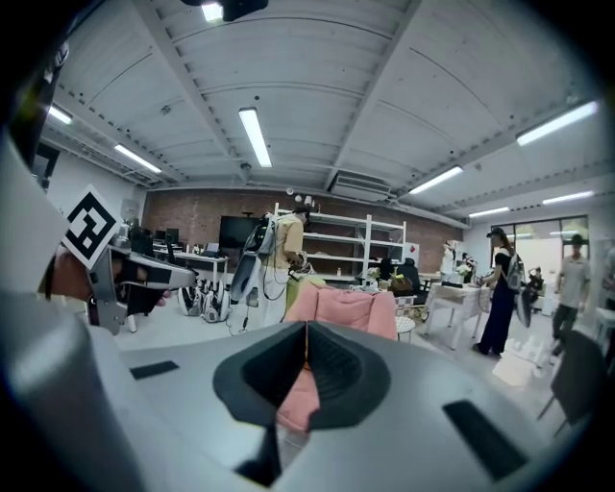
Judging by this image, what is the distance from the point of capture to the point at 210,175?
10.165 feet

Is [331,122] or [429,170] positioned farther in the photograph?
[429,170]

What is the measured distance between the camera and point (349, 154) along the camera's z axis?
7.416 feet

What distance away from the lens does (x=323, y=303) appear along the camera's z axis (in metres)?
0.923

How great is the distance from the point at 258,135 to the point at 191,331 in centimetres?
250.2

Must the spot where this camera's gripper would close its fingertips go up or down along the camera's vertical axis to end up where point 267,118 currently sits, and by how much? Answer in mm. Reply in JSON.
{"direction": "up", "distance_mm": 1828}

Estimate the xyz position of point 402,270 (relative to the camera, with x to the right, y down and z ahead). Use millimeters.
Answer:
(1760, 425, 2454)

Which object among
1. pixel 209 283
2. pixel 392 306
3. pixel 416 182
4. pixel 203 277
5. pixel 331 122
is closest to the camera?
pixel 392 306

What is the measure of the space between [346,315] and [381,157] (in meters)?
2.632

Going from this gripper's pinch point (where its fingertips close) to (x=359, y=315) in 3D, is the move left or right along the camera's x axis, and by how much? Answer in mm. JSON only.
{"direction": "right", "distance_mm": 326}

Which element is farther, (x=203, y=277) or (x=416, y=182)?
(x=203, y=277)

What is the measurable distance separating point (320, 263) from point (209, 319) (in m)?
2.365

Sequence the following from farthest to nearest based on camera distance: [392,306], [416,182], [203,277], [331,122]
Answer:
[203,277] > [416,182] > [331,122] > [392,306]

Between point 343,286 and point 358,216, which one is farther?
point 358,216

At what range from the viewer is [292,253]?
1326 millimetres

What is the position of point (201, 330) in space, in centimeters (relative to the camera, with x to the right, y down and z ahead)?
(-129.5, 98.9, 137.4)

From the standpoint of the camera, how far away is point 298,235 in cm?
138.3

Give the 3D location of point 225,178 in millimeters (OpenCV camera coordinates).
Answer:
(-2077, -1738, 3121)

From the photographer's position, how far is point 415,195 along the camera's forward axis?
3307 millimetres

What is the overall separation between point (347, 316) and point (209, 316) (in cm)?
175.2

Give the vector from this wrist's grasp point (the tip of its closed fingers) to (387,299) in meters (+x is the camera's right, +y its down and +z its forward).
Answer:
(0.493, 0.264, 0.698)

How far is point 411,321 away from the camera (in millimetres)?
1142

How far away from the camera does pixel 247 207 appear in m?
3.260

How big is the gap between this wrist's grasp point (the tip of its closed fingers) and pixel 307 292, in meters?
0.882

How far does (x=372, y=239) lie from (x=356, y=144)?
7.370 ft

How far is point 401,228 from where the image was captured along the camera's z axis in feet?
9.843

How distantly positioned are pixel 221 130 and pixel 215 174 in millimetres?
1747
